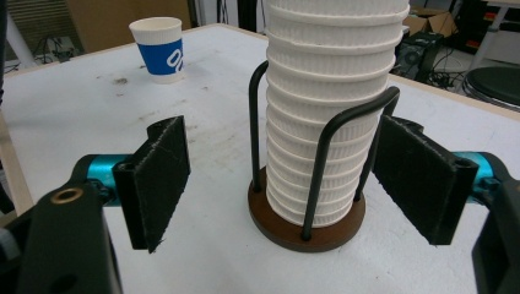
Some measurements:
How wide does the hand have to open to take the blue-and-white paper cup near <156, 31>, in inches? I'd say 2.6 in.
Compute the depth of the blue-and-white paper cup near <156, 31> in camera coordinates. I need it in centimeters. I'd estimate 39.9 cm.
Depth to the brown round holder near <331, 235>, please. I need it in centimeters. Approximately 21.1 cm.
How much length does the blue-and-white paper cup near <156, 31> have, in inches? Roughly 4.3 in at its longest.
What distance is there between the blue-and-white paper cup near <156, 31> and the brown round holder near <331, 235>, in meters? It comes to 0.375 m.
